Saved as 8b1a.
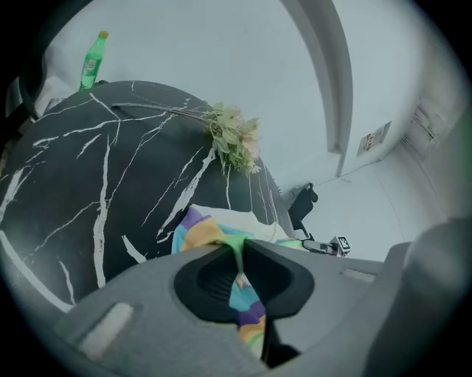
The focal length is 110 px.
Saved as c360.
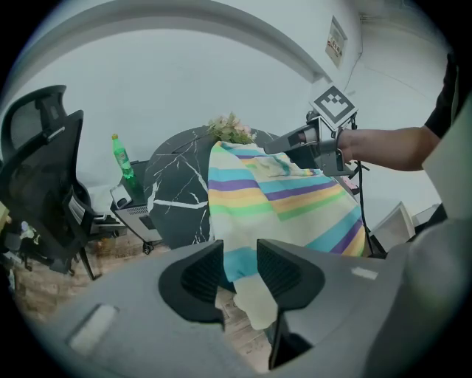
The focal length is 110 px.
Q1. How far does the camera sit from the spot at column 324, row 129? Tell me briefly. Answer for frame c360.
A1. Estimated at 0.14 meters.

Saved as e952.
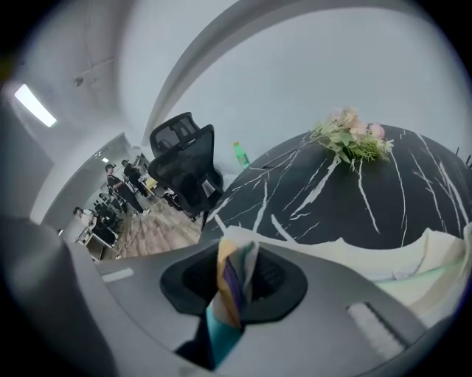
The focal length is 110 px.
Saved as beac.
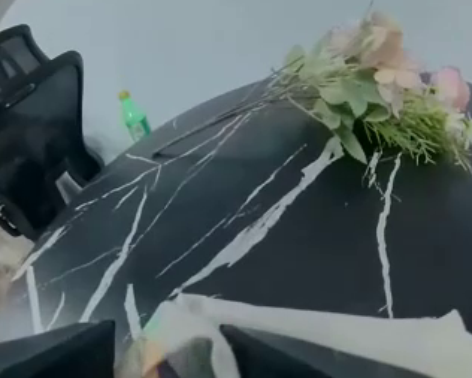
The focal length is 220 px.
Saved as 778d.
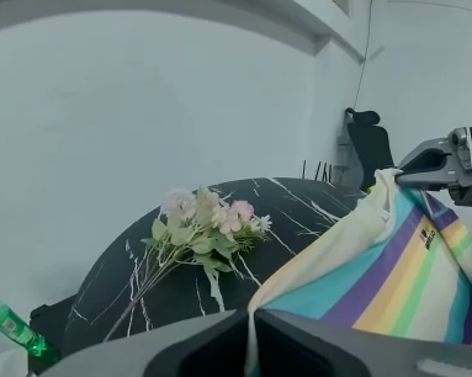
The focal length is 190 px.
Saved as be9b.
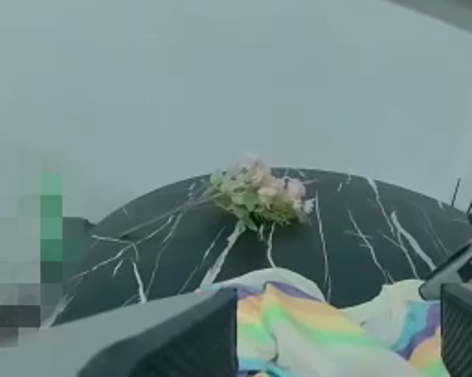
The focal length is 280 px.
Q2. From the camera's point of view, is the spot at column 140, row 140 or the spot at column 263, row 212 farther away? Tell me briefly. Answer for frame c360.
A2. The spot at column 140, row 140, by depth.

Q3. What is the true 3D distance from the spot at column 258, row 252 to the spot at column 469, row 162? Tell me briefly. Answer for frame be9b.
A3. The distance is about 1.32 meters.

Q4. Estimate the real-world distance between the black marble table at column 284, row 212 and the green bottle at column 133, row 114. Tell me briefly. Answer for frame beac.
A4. Estimated: 0.53 meters.

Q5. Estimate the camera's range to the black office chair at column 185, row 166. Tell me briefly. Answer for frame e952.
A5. 0.68 meters.

